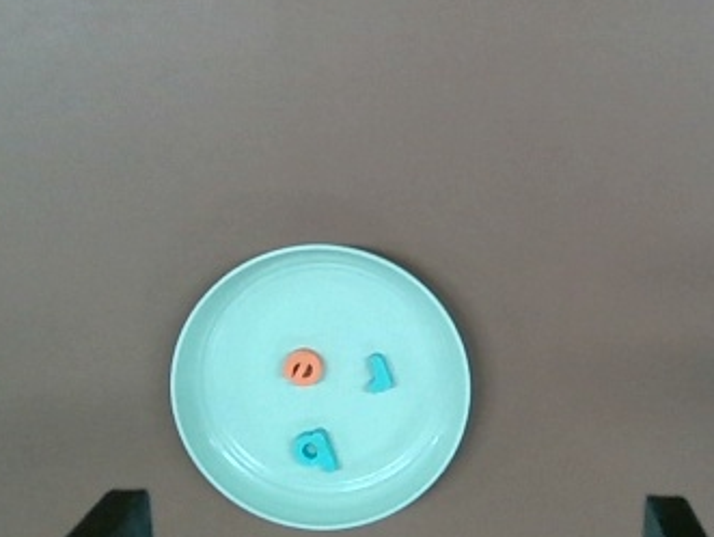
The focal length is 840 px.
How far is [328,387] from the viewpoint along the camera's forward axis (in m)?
0.588

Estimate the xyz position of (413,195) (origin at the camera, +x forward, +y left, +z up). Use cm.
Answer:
(55.8, -3.8, 4.9)

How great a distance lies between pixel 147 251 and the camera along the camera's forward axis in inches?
23.14

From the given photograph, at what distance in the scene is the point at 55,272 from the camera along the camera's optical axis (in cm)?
59.9

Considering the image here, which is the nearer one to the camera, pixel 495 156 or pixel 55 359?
pixel 495 156

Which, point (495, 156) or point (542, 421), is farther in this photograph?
point (542, 421)

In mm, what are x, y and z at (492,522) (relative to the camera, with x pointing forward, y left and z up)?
(603, -98, -182)

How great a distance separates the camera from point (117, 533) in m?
0.144

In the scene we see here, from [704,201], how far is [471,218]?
0.158m

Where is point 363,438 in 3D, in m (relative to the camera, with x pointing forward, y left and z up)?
(0.593, -0.006, -0.118)

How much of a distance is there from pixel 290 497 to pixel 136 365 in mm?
140

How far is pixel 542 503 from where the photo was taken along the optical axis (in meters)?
0.595

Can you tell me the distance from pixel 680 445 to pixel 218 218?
1.172ft

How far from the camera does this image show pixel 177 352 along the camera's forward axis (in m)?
0.569

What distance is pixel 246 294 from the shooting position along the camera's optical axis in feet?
1.888

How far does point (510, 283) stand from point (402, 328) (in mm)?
79

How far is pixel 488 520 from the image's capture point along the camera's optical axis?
1.978ft

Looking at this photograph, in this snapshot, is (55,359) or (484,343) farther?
(55,359)

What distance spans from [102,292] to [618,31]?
389mm

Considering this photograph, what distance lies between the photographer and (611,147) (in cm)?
53.6

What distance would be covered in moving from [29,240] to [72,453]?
15.5 centimetres
